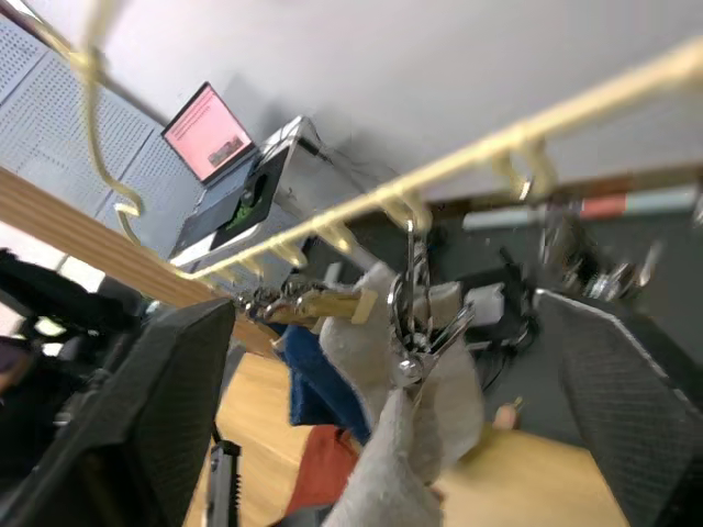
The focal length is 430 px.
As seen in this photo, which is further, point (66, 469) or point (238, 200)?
point (238, 200)

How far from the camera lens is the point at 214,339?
90 millimetres

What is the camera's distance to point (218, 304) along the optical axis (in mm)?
94

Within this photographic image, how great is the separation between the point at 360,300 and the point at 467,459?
20.6cm

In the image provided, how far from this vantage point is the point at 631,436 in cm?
7.1

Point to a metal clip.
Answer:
(412, 329)

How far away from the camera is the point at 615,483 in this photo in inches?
2.99

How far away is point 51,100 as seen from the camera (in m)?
1.436

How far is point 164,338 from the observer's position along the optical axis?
7.4 cm

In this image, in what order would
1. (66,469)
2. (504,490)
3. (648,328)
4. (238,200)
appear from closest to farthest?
(66,469), (648,328), (504,490), (238,200)

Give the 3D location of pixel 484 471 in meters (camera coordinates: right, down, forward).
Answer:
(0.100, 0.160, 0.323)

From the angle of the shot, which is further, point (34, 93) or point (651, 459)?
point (34, 93)

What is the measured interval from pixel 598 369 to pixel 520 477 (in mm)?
273

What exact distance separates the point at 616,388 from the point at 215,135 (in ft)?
4.687

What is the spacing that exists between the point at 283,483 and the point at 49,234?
36.0 centimetres

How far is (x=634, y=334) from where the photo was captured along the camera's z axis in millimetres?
73

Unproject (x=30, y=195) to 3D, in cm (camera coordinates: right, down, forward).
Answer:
(-32.9, -6.7, 43.0)

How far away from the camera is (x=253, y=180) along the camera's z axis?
1184mm
